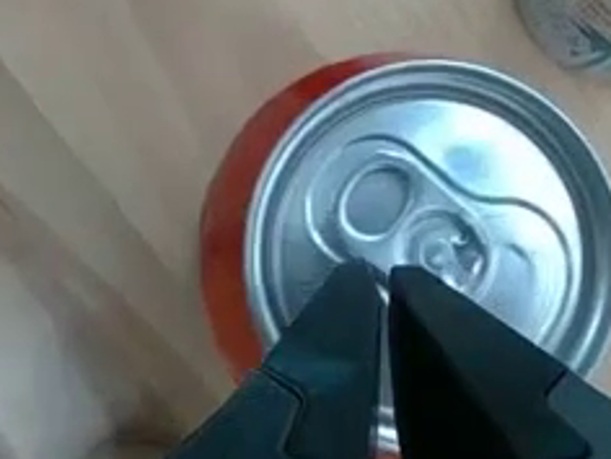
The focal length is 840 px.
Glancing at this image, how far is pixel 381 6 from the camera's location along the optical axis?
242mm

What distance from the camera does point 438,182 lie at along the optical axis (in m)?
0.122

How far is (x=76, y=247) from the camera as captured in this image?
0.272 meters

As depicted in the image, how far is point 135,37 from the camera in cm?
23.3

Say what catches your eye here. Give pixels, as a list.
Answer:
- red can (433,260)

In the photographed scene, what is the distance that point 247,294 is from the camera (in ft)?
0.389

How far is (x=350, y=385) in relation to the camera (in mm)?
73

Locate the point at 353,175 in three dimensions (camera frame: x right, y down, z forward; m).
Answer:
(0.007, -0.008, 0.120)

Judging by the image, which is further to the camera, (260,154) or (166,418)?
(166,418)

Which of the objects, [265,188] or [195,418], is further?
[195,418]

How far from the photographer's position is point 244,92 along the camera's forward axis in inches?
9.28

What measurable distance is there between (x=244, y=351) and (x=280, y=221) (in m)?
0.020

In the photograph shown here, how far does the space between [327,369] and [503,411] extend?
1.6 centimetres

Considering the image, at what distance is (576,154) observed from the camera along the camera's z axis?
12.5 cm

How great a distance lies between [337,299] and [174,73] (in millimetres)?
156

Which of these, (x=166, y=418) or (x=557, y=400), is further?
(x=166, y=418)

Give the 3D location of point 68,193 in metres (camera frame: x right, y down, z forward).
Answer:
(-0.077, -0.012, 0.273)
